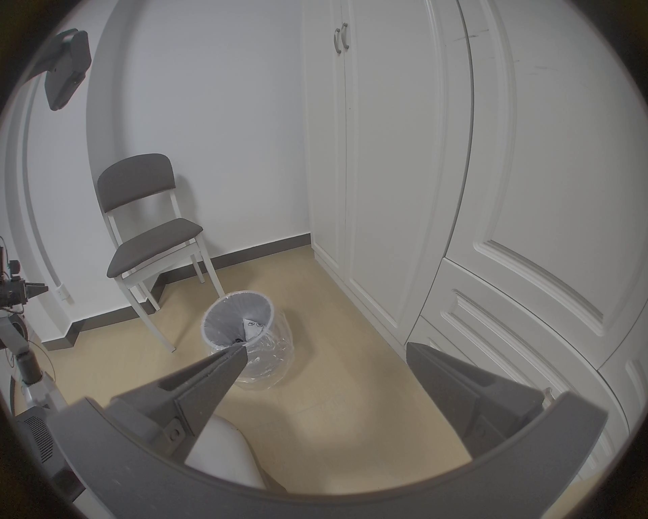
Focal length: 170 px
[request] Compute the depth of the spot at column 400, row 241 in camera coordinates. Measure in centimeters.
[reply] 43.9 centimeters
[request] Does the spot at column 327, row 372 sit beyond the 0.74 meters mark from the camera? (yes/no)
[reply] No
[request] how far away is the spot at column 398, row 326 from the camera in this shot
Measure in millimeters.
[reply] 529 millimeters
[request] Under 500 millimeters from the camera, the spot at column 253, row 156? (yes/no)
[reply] No
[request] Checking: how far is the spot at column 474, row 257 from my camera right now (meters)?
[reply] 0.265 meters
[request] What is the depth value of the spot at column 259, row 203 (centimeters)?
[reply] 103.5 centimeters
